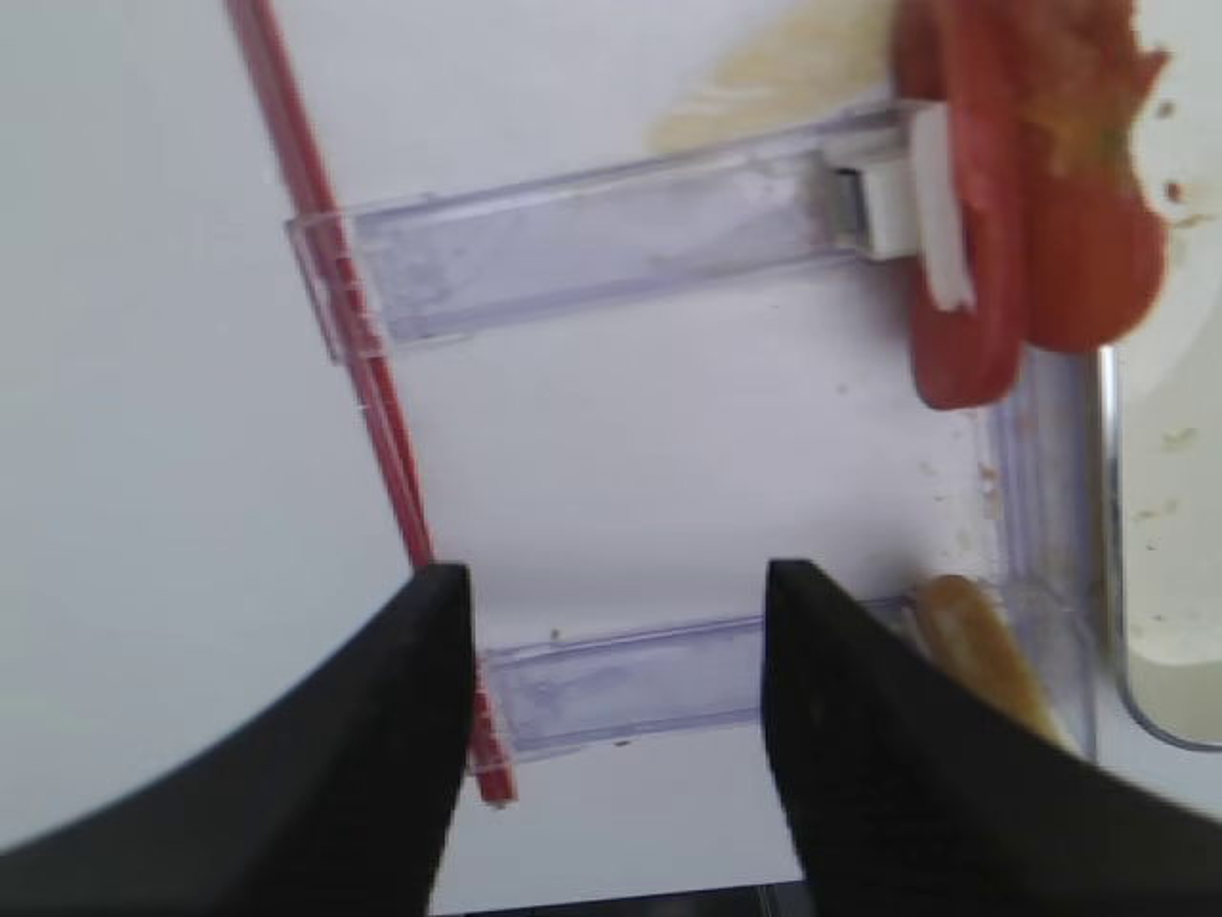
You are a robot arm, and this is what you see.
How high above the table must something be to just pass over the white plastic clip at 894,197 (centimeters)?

Its top is 4.7cm up.

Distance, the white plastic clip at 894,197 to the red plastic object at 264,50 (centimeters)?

My estimate is 15.2cm.

